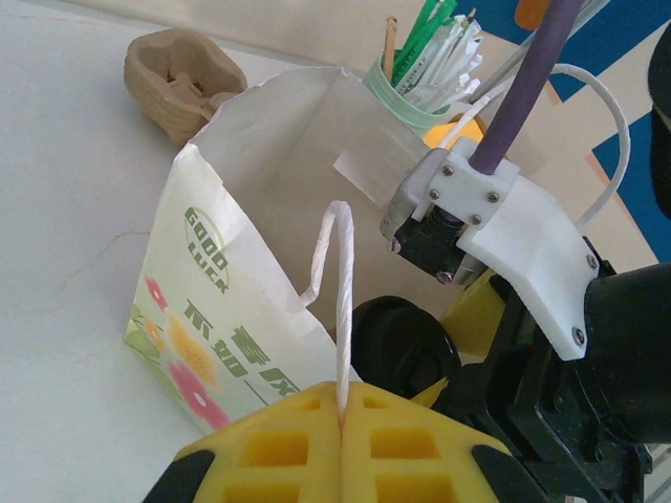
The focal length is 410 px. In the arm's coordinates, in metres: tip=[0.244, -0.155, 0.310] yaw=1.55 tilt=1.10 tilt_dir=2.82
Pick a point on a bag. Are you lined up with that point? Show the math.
Bag: pixel (354, 151)
Going straight down, the gripper lands at: (147, 481)
Offset right in the image ≈ 0.050 m
Offset up in the image ≈ 0.169 m
Image right, in the arm's axes = (cos(yaw), sin(yaw)) = (cos(1.55), sin(1.55)) = (0.021, 1.000)
Image up, in the arm's axes = (-sin(yaw), cos(yaw)) = (-1.000, 0.021)
Move = offset right × image right + offset up × image up = 0.050 × (0.021, 1.000) + 0.169 × (-1.000, 0.021) = (-0.168, 0.054) m
Goal = tip + move = (0.244, -0.155) + (-0.168, 0.054) = (0.076, -0.101) m
Length of the move = √((-0.168)² + 0.054²) = 0.176 m
Lined up (within 0.02 m)? 0.176 ≥ 0.02, so no
